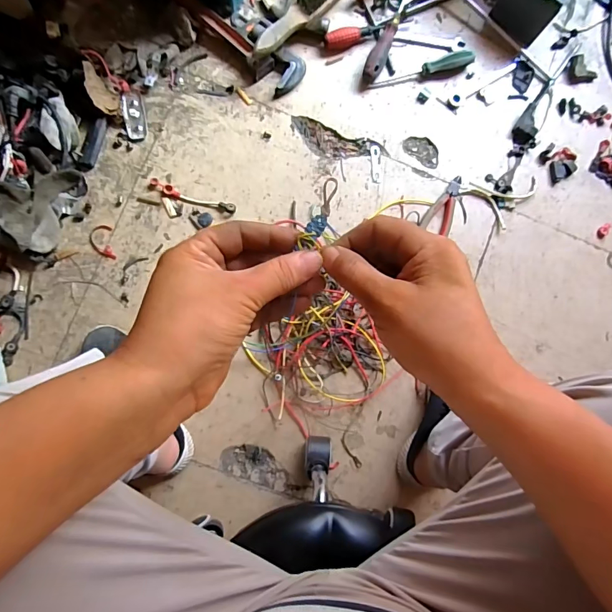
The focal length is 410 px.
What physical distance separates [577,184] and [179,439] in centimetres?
81.4

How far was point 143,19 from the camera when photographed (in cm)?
71.7

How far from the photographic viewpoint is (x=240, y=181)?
0.711 meters

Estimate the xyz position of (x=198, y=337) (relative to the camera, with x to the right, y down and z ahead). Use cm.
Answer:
(-5.4, 1.6, 21.0)

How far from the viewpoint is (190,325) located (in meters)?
0.210

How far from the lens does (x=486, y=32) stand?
2.511ft

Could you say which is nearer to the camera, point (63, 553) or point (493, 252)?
point (63, 553)

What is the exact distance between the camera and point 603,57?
0.772 meters

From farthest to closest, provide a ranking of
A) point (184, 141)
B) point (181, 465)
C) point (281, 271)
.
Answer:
point (184, 141) → point (181, 465) → point (281, 271)

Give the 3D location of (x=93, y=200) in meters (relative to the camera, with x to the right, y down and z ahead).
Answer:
(-0.344, -0.170, 0.688)

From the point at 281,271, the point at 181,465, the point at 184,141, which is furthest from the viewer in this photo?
the point at 184,141

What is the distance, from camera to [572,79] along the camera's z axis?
0.760m

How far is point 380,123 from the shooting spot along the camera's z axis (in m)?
0.737

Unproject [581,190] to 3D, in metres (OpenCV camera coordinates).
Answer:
(0.503, -0.210, 0.744)

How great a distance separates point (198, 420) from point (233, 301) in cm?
50.0

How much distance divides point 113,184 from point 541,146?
74.9cm

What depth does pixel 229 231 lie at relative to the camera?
0.847ft

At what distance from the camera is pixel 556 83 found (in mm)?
763

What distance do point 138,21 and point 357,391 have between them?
0.719m

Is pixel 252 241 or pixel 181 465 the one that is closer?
pixel 252 241

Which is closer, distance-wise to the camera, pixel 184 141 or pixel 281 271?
pixel 281 271

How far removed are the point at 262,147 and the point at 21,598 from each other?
656 mm

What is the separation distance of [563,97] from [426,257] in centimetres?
75.6
